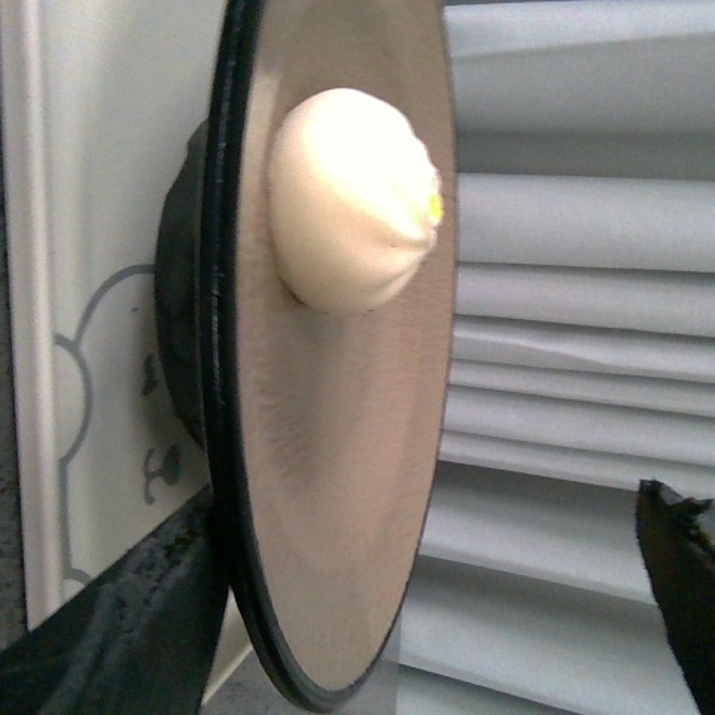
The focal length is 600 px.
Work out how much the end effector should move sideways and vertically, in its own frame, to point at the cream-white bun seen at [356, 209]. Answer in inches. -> Go 0.5 in to the left and 1.3 in up.
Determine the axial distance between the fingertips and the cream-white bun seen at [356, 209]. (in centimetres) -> Looks like 6.0 cm.
